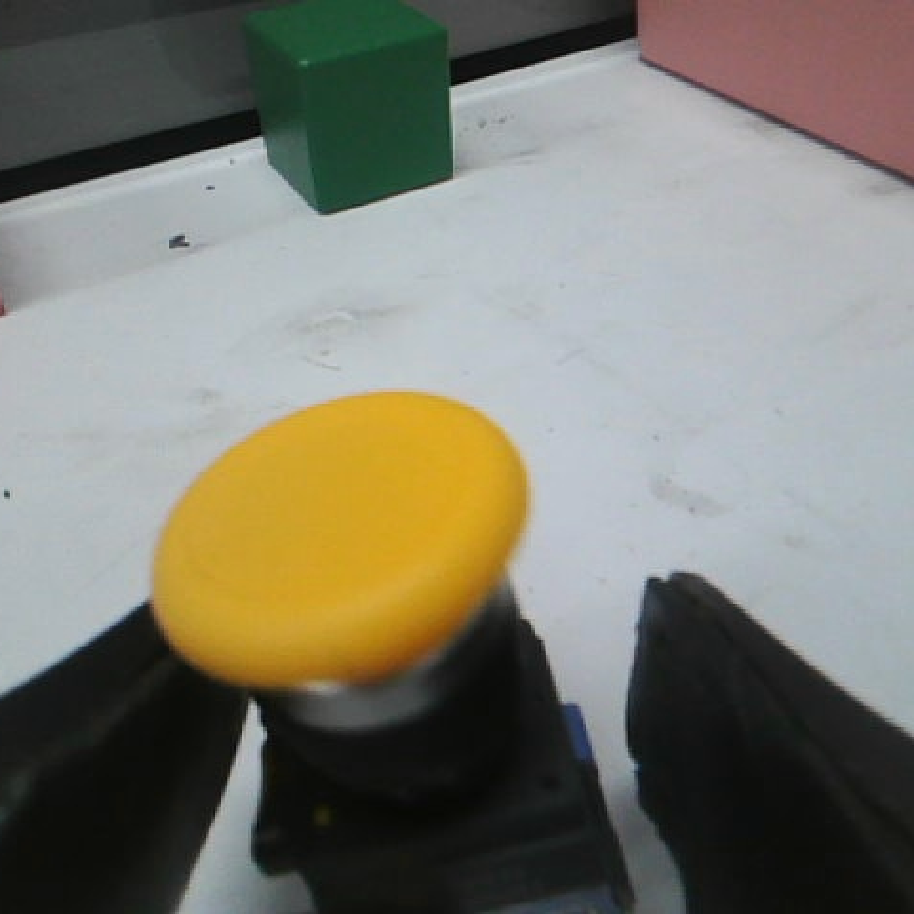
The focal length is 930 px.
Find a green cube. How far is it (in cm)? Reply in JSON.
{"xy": [351, 75], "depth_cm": 27.3}
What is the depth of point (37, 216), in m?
0.30
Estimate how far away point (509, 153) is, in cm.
32.7
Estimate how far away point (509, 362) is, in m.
0.24
